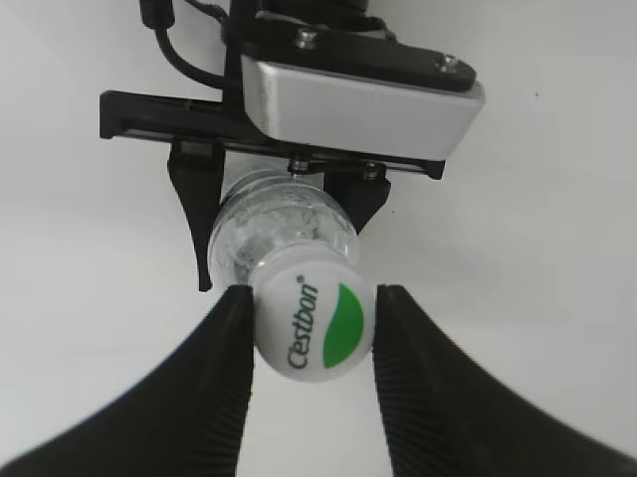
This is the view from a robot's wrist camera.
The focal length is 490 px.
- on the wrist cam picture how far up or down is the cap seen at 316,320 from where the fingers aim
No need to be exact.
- 0.01 m up.
